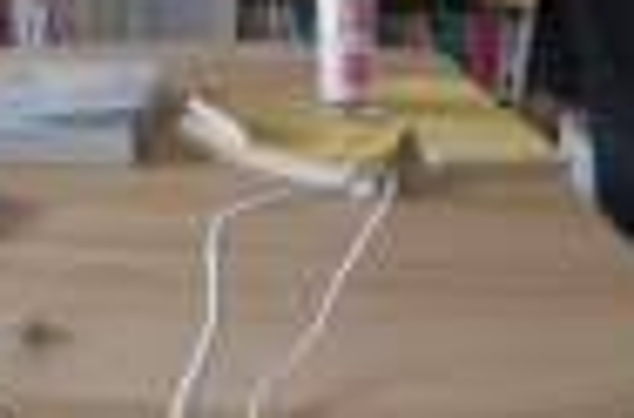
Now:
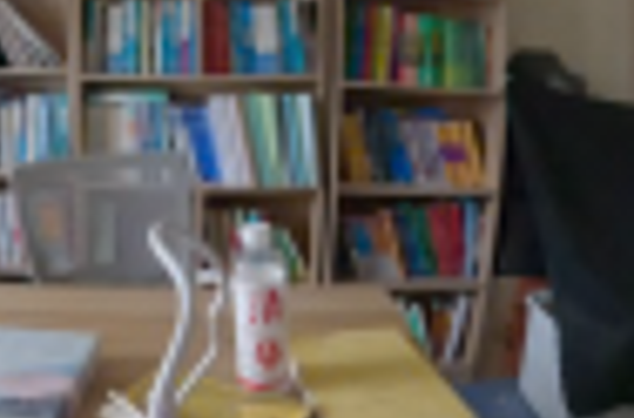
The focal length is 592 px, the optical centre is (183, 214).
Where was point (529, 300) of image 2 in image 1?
[562, 118]
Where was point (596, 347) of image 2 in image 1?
[633, 169]
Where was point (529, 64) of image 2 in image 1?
out of view
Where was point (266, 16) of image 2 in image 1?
out of view
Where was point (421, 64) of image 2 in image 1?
out of view
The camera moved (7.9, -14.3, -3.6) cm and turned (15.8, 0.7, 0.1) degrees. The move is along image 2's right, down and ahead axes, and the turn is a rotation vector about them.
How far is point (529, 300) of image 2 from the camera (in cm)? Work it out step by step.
Same point in image 1: (562, 118)
Lens distortion: too large to triangulate
Depth by eye ≈ 176.1 cm
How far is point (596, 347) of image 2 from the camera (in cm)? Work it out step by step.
Same point in image 1: (633, 169)
Lens distortion: too large to triangulate
Depth by eye ≈ 129.7 cm
